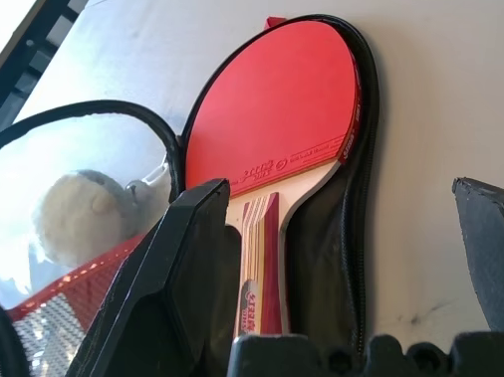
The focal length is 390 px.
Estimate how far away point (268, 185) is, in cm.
23.5
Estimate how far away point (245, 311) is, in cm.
19.1
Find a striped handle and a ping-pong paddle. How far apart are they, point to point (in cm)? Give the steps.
Striped handle: at (259, 298), depth ≈ 19.2 cm
Ping-pong paddle: at (274, 127), depth ≈ 25.9 cm
Difference in the image plane ≈ 9.1 cm
Depth difference = 25.9 - 19.2 = 6.7 cm
Distance = √(difference in the image plane² + depth difference²) = √(9.1² + 6.7²) = 11.3 cm
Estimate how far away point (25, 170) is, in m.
0.516
